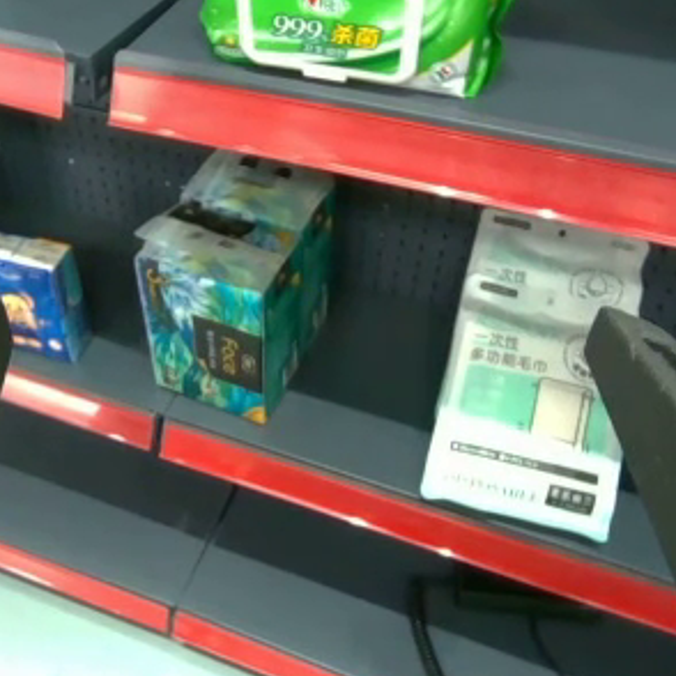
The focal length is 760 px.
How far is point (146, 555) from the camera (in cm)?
101.6
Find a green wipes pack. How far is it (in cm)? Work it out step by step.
Pixel: (336, 8)
Endpoints: (203, 17), (502, 17)
Span in pixels = 502 - 203 = 299 px
Actual span ~ 18.1 cm
Distance = focal length * actual span / span in pixels = 760 * 18.1 / 299 = 46.0 cm
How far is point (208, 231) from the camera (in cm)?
65.5
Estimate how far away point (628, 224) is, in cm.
43.2
